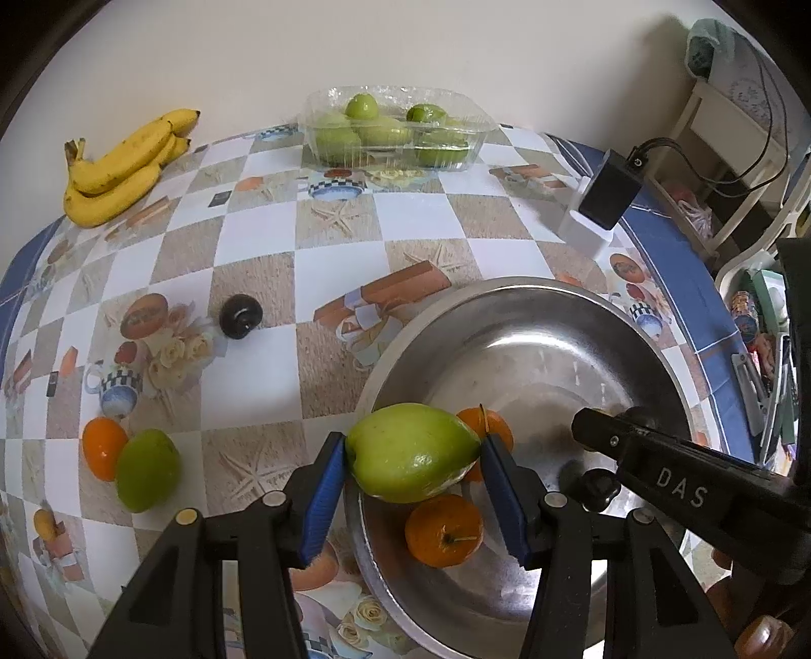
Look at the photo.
Prompt: I'd like to know the width of the large green pear-shaped fruit at pixel (406, 451). (Unit: cm) Leave out the unit.
Response: 4.4

Prompt: please estimate depth for the steel bowl at pixel (530, 349)
(Unit: cm) Leave out the unit.
Response: 19.5

